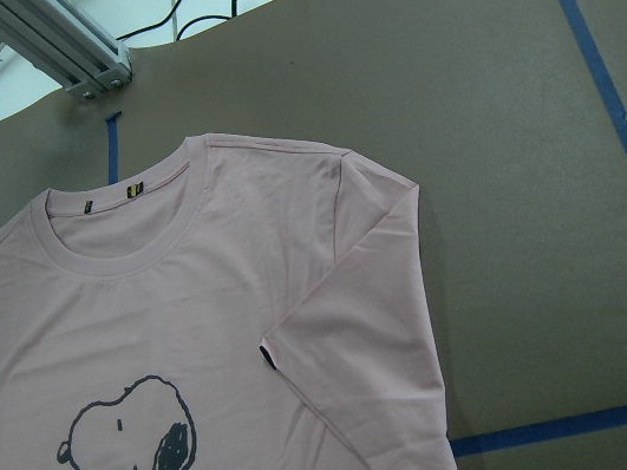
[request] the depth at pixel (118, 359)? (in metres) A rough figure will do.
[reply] 0.43
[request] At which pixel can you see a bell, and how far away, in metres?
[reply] Not visible.
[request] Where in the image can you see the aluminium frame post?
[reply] (49, 27)
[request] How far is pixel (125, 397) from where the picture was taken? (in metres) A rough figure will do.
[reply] 0.42
